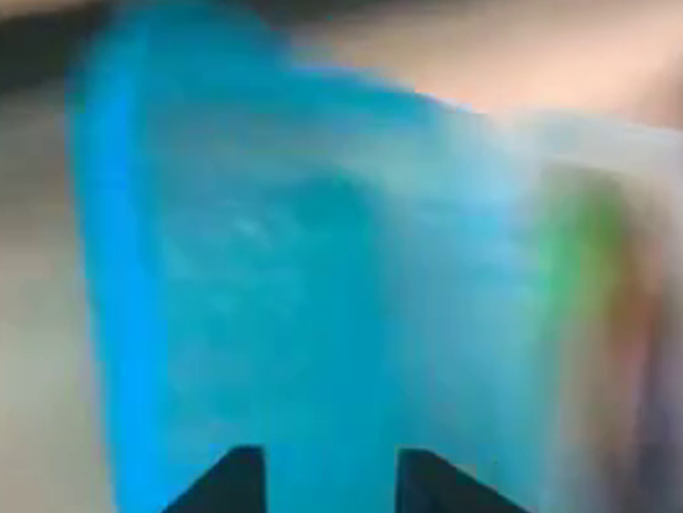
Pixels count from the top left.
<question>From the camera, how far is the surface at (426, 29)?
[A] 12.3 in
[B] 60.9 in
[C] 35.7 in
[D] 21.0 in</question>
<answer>[A] 12.3 in</answer>
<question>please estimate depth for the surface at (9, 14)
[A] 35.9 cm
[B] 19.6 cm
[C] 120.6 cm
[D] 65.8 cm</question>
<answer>[B] 19.6 cm</answer>
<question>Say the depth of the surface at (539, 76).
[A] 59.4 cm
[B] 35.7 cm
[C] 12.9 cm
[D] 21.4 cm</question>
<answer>[B] 35.7 cm</answer>
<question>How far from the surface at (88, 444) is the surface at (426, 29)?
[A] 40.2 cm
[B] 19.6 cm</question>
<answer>[B] 19.6 cm</answer>
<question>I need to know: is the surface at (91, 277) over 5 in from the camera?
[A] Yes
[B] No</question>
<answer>[A] Yes</answer>
